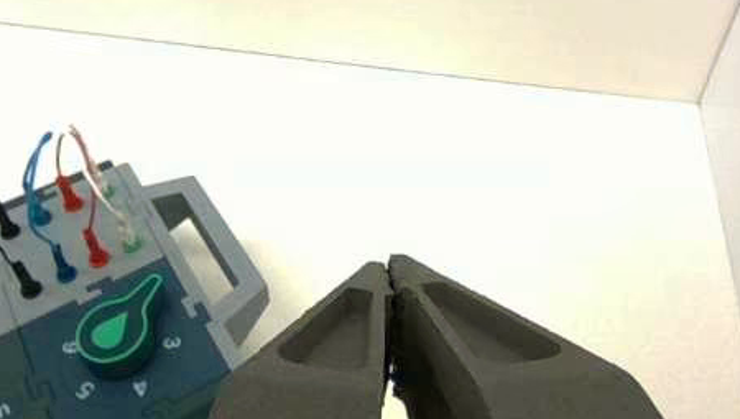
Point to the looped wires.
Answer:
(73, 201)

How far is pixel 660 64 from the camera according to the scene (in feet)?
2.21

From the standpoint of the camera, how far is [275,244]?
58.3 cm

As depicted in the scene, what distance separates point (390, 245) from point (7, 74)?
45.8cm

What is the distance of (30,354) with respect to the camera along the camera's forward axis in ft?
1.39

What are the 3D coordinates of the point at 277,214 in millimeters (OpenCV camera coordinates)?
(-81, 3, 604)

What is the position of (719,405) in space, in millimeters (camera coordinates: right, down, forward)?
(243, 135, 504)

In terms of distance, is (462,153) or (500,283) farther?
(462,153)

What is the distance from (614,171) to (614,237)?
0.08 m

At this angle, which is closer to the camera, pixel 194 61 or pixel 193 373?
pixel 193 373

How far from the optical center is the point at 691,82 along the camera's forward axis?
68.4 cm

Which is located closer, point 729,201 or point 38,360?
point 38,360

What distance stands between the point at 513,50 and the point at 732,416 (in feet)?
1.22

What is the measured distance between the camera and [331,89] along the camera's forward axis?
2.331 ft

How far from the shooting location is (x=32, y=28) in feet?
2.53

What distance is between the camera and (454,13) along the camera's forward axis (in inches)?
26.37

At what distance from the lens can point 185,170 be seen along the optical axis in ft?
2.09

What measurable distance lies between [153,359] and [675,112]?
54.4cm
